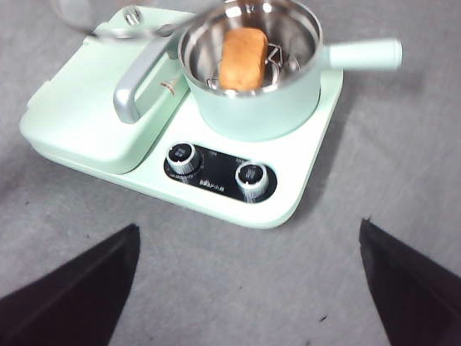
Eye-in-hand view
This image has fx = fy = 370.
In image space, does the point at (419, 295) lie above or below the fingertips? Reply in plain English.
In the photo, the point at (419, 295) is below the fingertips.

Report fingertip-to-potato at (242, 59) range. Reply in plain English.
The gap between the jaw tips and the potato at (242, 59) is about 11.7 inches.

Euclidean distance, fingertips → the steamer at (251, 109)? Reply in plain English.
From the end effector fingertips to the steamer at (251, 109) it is 10.5 inches.

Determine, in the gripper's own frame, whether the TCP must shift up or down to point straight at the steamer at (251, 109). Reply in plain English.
For pointing at the steamer at (251, 109), the required vertical shift in the gripper frame is down.

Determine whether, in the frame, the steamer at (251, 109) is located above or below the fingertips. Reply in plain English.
In the frame, the steamer at (251, 109) is above the fingertips.

